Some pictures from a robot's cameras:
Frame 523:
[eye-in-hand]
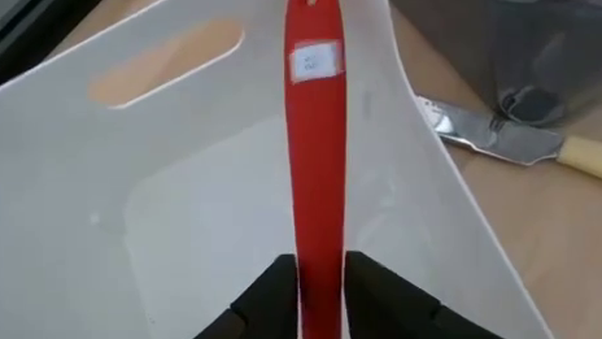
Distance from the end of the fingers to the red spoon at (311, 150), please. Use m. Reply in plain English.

Distance from the claw tips to the red spoon at (311, 150) is estimated at 0.033 metres.

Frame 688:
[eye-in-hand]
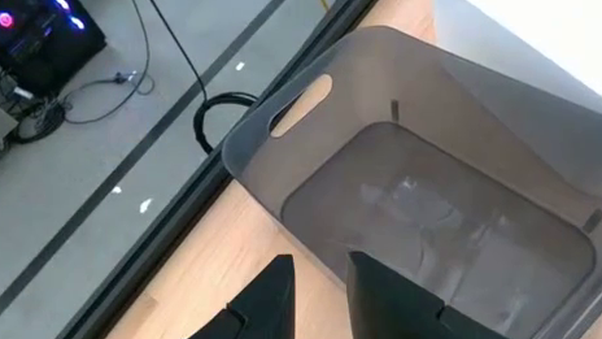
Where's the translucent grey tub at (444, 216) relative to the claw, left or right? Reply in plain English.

Aligning the TCP with the translucent grey tub at (444, 216) requires a shift to the right.

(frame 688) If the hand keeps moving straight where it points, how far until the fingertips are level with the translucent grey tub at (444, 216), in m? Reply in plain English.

Looking down the gripper's axis, the fingertips are behind the translucent grey tub at (444, 216) by 0.151 metres.

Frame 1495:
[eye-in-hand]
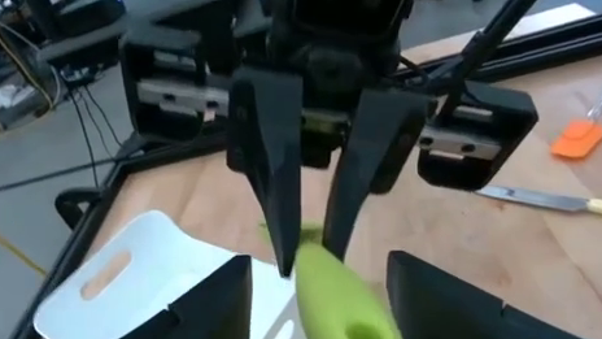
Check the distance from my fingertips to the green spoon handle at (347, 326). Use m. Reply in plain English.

Right now, the green spoon handle at (347, 326) is 0.035 metres from the gripper tips.

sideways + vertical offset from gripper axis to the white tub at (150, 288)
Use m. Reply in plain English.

Depth aside, aligning with the white tub at (150, 288) needs a move of 0.136 metres left and 0.175 metres down.

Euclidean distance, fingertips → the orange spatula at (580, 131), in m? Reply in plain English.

The Euclidean distance from the gripper fingertips to the orange spatula at (580, 131) is 0.426 metres.

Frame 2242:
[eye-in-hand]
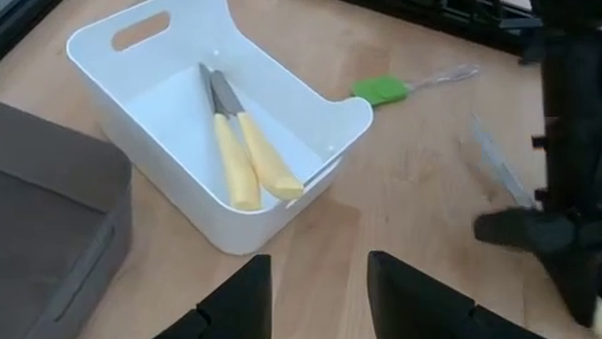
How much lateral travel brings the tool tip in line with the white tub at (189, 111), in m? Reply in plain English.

The left-right offset of the white tub at (189, 111) with respect to the end effector is 0.088 metres left.

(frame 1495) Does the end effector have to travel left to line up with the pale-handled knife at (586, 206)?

no

